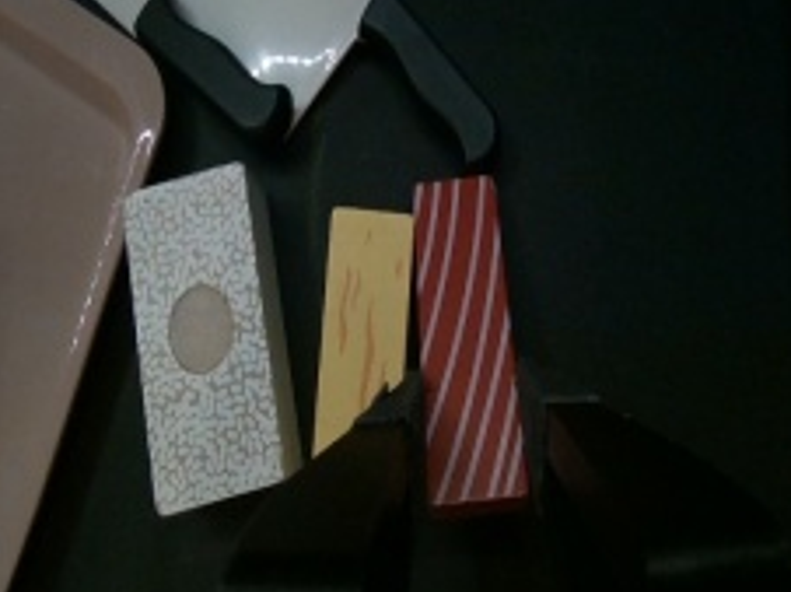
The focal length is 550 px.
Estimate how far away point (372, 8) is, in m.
0.160
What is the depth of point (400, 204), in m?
0.160
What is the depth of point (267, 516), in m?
0.084
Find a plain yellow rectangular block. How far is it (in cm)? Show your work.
Location: (372, 253)
Endpoints: (322, 330), (405, 336)
Size in the image = sqrt((405 - 322)**2 + (336 - 330)**2) = 83 px
True size ~ 2.3 cm
Depth = focal length * true size / size in the image = 550 * 2.3 / 83 = 15.2 cm
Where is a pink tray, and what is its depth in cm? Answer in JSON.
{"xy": [78, 103], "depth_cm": 16.3}
